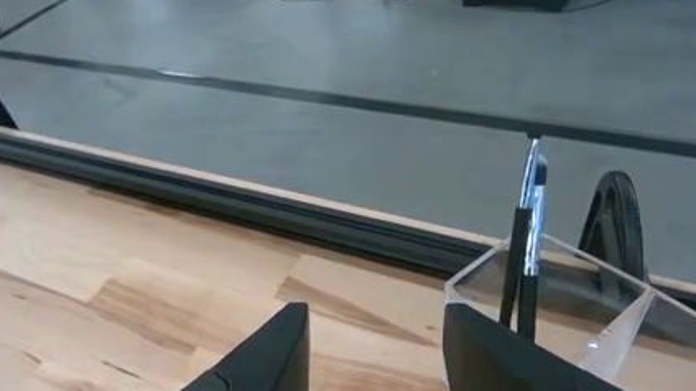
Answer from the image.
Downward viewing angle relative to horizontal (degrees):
42
